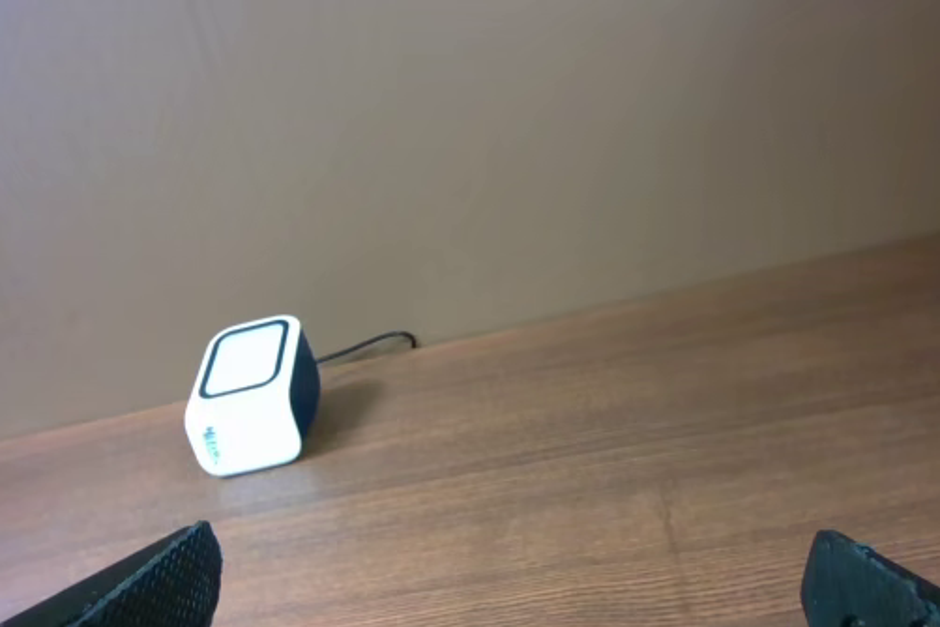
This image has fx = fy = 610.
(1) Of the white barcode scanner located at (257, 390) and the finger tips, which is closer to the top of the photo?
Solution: the white barcode scanner located at (257, 390)
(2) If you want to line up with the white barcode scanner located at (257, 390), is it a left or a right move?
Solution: left
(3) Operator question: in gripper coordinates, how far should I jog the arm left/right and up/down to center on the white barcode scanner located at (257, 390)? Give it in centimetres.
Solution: left: 20.6 / down: 17.1
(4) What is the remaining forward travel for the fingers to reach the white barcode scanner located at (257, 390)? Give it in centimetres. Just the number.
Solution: 35.0
